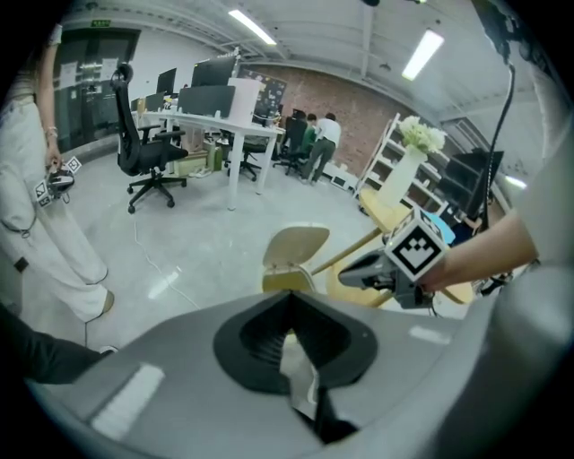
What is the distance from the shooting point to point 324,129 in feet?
6.17

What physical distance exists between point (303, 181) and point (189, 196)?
1.85 m

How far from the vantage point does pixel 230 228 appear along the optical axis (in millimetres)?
1062

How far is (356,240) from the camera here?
1.53 meters

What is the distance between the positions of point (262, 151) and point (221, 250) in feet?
4.61

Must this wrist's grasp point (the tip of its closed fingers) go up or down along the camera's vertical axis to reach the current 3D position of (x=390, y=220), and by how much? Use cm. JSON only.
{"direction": "up", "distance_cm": 5.4}

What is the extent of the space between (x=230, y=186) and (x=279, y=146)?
242.2 cm

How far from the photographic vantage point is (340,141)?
116.04 inches

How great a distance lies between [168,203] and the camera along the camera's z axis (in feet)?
3.14

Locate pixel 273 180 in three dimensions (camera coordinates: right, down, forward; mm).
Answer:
(-215, -651, 2099)

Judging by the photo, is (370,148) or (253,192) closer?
(253,192)

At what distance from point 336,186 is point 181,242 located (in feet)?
10.23

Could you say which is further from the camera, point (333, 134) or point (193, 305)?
point (333, 134)

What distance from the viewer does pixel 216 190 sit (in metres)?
1.41

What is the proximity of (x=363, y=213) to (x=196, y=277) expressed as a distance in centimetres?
261.6

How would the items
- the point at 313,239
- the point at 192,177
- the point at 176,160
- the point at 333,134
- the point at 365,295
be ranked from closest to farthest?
the point at 313,239
the point at 365,295
the point at 176,160
the point at 192,177
the point at 333,134

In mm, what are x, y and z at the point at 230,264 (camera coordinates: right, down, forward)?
(-375, 286, 821)

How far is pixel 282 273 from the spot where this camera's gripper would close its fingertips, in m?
0.41

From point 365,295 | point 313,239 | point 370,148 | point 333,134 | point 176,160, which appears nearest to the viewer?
point 313,239

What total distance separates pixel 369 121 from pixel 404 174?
340.8 centimetres

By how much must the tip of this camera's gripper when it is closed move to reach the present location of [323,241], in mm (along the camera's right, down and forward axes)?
(105, 11, 303)

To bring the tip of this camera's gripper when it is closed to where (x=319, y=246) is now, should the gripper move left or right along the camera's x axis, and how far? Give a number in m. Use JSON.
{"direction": "right", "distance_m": 0.099}

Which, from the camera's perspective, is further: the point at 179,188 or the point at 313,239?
the point at 179,188

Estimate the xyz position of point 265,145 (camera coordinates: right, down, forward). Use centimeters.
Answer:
(-31.0, -109.2, 178.7)

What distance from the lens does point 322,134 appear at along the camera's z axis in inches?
75.45

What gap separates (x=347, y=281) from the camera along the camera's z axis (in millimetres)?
235

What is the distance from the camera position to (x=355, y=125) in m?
2.64
